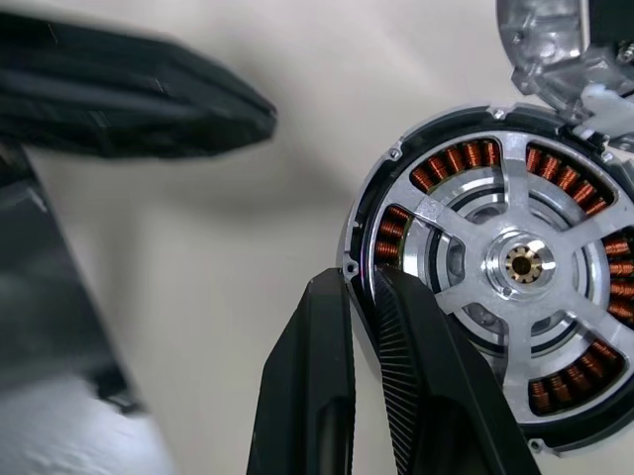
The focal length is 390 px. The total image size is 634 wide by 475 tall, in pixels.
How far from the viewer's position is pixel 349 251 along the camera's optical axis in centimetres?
9.7

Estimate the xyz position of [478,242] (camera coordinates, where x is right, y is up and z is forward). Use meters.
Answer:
(0.041, -0.002, 0.093)

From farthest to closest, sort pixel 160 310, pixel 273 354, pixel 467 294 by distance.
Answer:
1. pixel 160 310
2. pixel 467 294
3. pixel 273 354

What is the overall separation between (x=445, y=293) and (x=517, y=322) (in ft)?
0.060

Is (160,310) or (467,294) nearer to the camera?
(467,294)

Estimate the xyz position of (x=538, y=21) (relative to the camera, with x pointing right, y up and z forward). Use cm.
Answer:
(5.2, 4.9, 8.8)

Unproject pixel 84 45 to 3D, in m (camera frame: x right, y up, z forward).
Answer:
(-0.047, 0.040, 0.082)

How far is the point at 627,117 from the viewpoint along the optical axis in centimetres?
8.6

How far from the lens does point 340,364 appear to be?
62 mm

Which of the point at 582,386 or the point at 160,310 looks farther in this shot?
the point at 160,310

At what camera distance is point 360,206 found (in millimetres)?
100

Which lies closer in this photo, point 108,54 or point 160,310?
point 108,54

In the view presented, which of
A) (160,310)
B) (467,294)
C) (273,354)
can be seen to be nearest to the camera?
(273,354)

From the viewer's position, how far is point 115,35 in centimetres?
8.3

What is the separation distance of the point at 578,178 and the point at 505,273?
0.105 feet

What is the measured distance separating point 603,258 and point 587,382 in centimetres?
3.0

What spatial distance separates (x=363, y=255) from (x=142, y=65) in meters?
0.065

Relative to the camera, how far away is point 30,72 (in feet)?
0.262

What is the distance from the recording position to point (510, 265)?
9.2 centimetres

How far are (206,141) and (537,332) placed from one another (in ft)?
0.301

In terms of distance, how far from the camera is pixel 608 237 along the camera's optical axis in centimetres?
9.6

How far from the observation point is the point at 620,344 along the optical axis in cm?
8.9

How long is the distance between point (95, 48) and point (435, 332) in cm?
8.8
